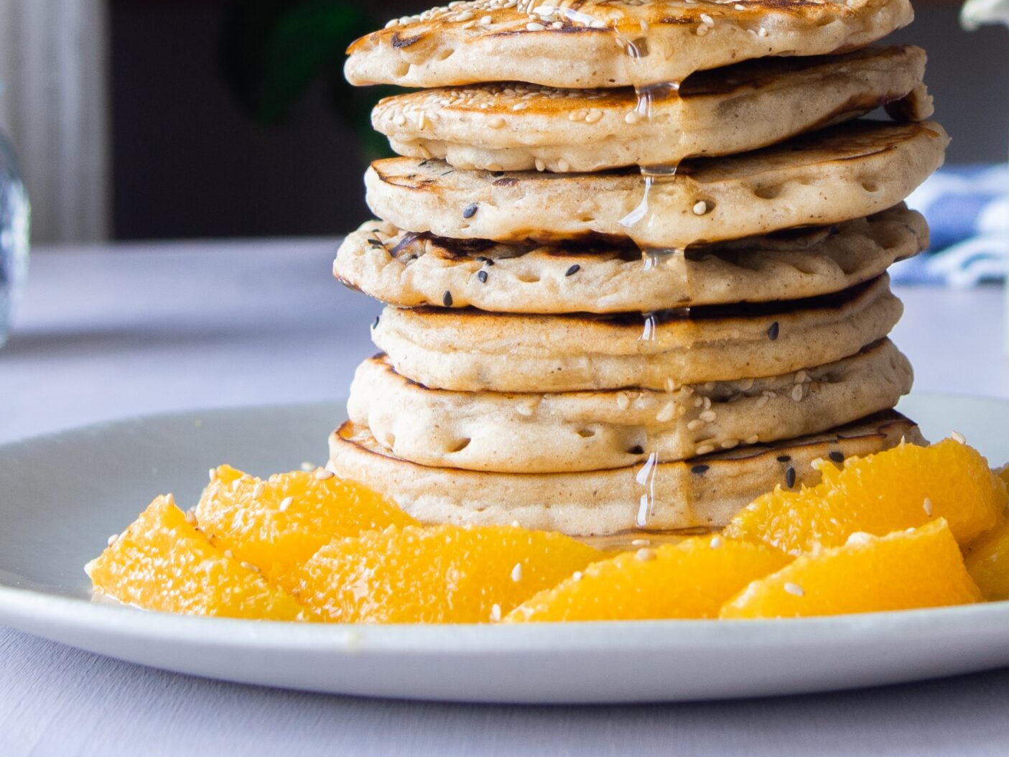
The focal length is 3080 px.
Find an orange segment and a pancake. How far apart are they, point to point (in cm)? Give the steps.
Orange segment: at (436, 574), depth ≈ 50.1 cm
Pancake: at (620, 268), depth ≈ 53.3 cm
Difference in the image plane ≈ 5.7 cm
Depth difference = 53.3 − 50.1 = 3.2 cm
Total distance = √(difference in the image plane² + depth difference²) = √(5.7² + 3.2²) = 6.5 cm
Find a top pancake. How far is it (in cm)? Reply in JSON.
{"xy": [637, 26], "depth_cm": 53.3}
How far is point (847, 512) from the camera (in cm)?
51.5
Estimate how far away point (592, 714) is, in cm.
48.8
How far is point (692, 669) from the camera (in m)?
0.471
